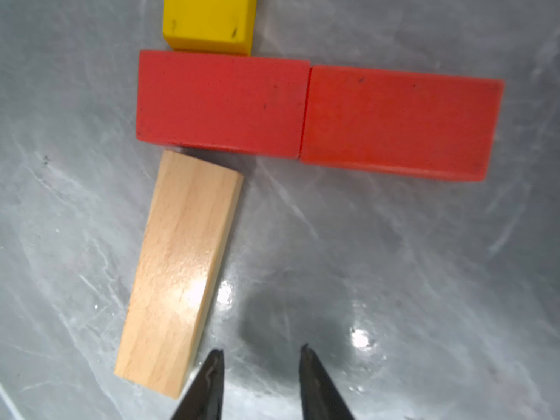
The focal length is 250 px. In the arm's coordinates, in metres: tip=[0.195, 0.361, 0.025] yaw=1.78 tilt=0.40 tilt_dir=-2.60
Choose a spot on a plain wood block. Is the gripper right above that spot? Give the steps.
Plain wood block: at (182, 268)
Where the gripper would land: (256, 341)
Offset right in the picture ≈ -0.027 m
Offset up in the picture ≈ 0.033 m
Picture right, in the arm's axes = (cos(yaw), sin(yaw)) = (cos(1.78), sin(1.78)) = (-0.208, 0.978)
Picture up, in the arm's axes = (-sin(yaw), cos(yaw)) = (-0.978, -0.208)
Move = offset right · picture right + offset up · picture up = -0.027 · (-0.208, 0.978) + 0.033 · (-0.978, -0.208) = (-0.027, -0.033) m
Target = tip + move = (0.195, 0.361) + (-0.027, -0.033) = (0.168, 0.328) m
Length of the move = √((-0.027)² + (-0.033)²) = 0.043 m
Lined up (within 0.02 m)? 0.043 ≥ 0.02, so no
